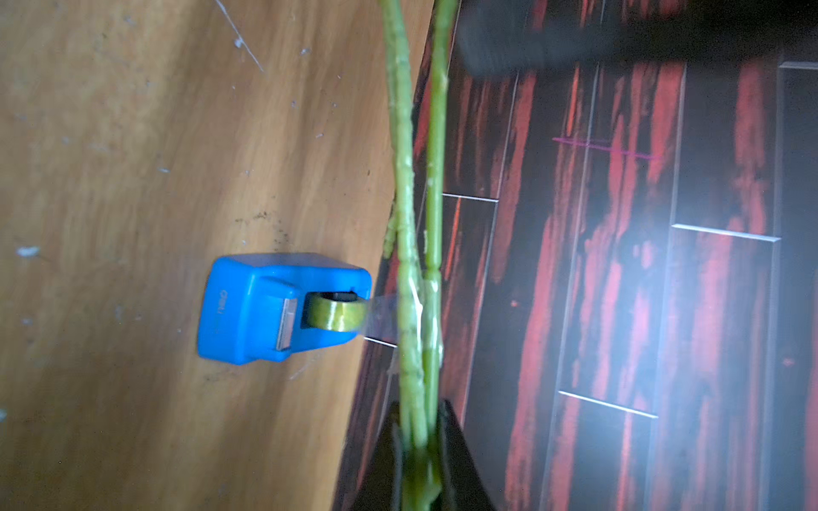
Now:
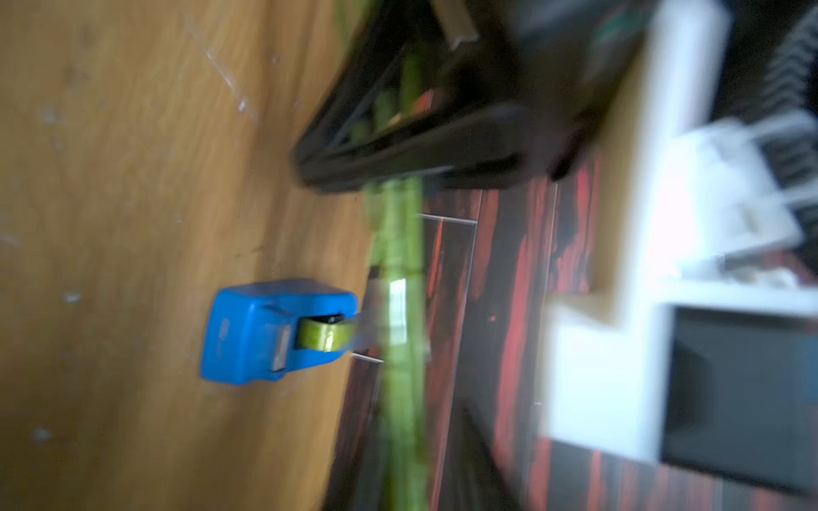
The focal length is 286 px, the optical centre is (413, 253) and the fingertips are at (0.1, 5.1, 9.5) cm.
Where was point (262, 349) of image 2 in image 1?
[266, 325]
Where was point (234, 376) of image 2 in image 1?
[234, 354]
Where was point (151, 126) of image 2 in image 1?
[124, 44]
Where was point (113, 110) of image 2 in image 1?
[69, 15]
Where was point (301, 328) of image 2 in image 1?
[309, 305]
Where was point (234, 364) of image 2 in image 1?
[234, 340]
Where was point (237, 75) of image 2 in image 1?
[232, 2]
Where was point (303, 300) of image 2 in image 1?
[311, 274]
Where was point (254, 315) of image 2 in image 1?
[256, 287]
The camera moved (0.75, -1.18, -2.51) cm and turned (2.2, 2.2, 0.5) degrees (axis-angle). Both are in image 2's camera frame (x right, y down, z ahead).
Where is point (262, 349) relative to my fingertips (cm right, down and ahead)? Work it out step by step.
In image 1: (266, 325)
Lens distortion: small
Without the rotation = (266, 325) rotated by (-2.2, -2.2, -0.5) degrees = (251, 340)
Shift in x = 251 − 262 = -11 px
Pixels from centre = 251 − 413 = -162 px
Depth = (focal length × move right − pixels from centre × move ahead) ÷ shift = (286 × 0.75 − (-162) × (-2.51)) ÷ (-11) = (214.5 − 406.62) ÷ (-11) = -192.12 ÷ (-11) = 17.5 cm
Right of the camera ≈ -9.3 cm
Down from the camera ≈ 5.5 cm
From the fingertips = (right, down, depth) − fingertips = (-9.3, 5.5, 17.5) − (0.1, 5.1, 9.5) = (-9.4, 0.4, 8.0) cm
Between the fingers? no
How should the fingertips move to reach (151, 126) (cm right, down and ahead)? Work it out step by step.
In image 1: (124, 44)
Lens distortion: small
Without the rotation = (124, 44) rotated by (-2.2, -2.2, -0.5) degrees = (107, 55)
Shift in y = 55 − 126 = -71 px
Pixels from centre = 55 − 253 = -198 px
Depth = (focal length × move down − pixels from centre × move ahead) ÷ shift = (286 × (-1.18) − (-198) × (-2.51)) ÷ (-71) = (-337.48 − 496.98) ÷ (-71) = -834.46 ÷ (-71) = 11.8 cm
Right of the camera ≈ -10.8 cm
Down from the camera ≈ -4.9 cm
From the fingertips = (right, down, depth) − fingertips = (-10.8, -4.9, 11.8) − (0.1, 5.1, 9.5) = (-10.9, -10.0, 2.3) cm
Between the fingers? no
